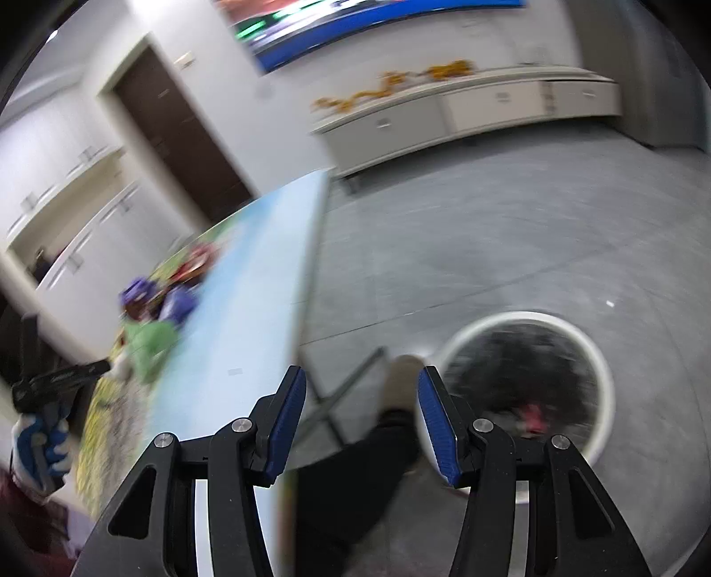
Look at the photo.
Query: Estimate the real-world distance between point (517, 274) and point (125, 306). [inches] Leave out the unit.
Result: 34.8
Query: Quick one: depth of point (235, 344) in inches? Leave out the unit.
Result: 8.5
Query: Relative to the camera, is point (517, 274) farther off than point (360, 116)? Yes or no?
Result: no
